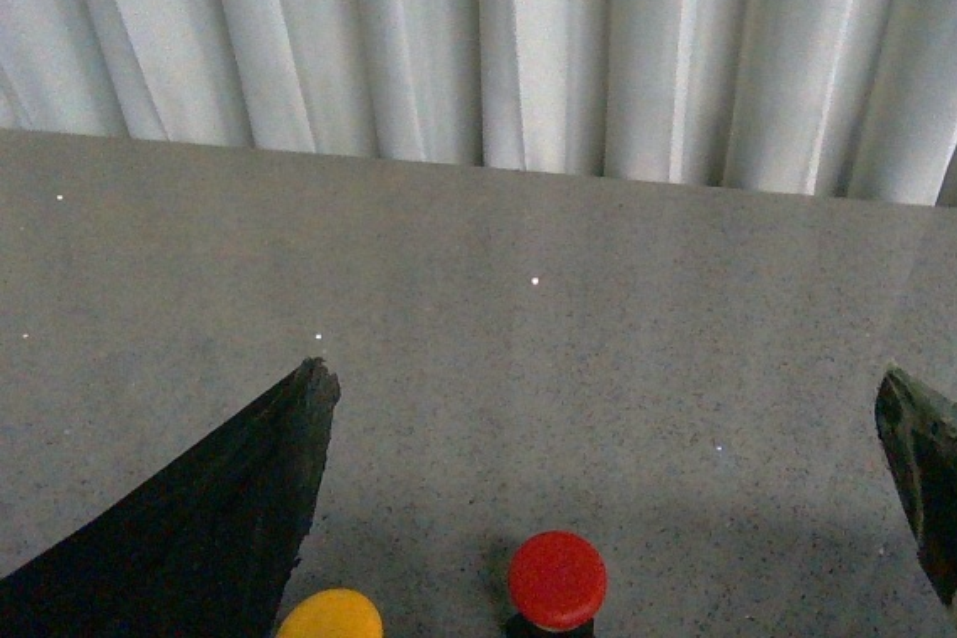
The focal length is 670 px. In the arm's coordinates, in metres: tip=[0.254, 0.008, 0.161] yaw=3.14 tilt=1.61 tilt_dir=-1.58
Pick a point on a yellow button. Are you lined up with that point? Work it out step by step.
Yellow button: at (330, 615)
Where the gripper would land if lowered vertically: below the picture
Offset right in the picture: about -0.079 m
Offset up in the picture: about 0.072 m
Picture right, in the arm's axes = (cos(yaw), sin(yaw)) = (cos(3.14), sin(3.14)) = (-1.000, 0.002)
Picture up, in the arm's axes = (-sin(yaw), cos(yaw)) = (-0.002, -1.000)
Move = offset right * picture right + offset up * picture up = -0.079 * (-1.000, 0.002) + 0.072 * (-0.002, -1.000) = (0.079, -0.072) m
Target = tip + move = (0.254, 0.008) + (0.079, -0.072) = (0.333, -0.064) m
Distance to move = sqrt(0.079^2 + (-0.072)^2) = 0.107 m
Lined up (within 0.02 m)? 0.107 >= 0.02, so no
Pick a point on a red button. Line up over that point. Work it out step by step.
Red button: at (555, 579)
Where the gripper would land if lowered vertically: below the picture
Offset right in the picture: about 0.003 m
Offset up in the picture: about 0.083 m
Picture right, in the arm's axes = (cos(yaw), sin(yaw)) = (cos(3.14), sin(3.14)) = (-1.000, 0.002)
Picture up, in the arm's axes = (-sin(yaw), cos(yaw)) = (-0.002, -1.000)
Move = offset right * picture right + offset up * picture up = 0.003 * (-1.000, 0.002) + 0.083 * (-0.002, -1.000) = (-0.003, -0.083) m
Target = tip + move = (0.254, 0.008) + (-0.003, -0.083) = (0.251, -0.075) m
Distance to move = sqrt((-0.003)^2 + (-0.083)^2) = 0.083 m
Lined up to begin with (within 0.02 m)? 0.083 >= 0.02, so no
